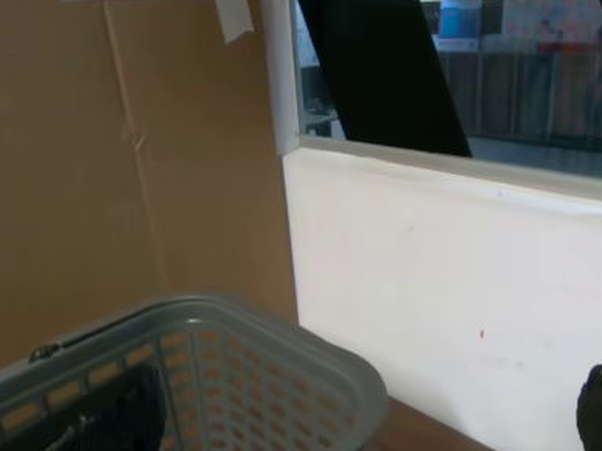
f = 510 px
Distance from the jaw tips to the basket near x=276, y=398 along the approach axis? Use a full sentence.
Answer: The fingertips would draw level with the basket near x=276, y=398 after a forward move of 28.6 cm.
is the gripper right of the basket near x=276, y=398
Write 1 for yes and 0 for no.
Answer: 1
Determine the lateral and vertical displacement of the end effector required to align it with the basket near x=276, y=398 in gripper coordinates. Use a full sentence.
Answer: Aligning the claw with the basket near x=276, y=398 in the gripper's own frame takes 8.8 cm left and 29.8 cm down.
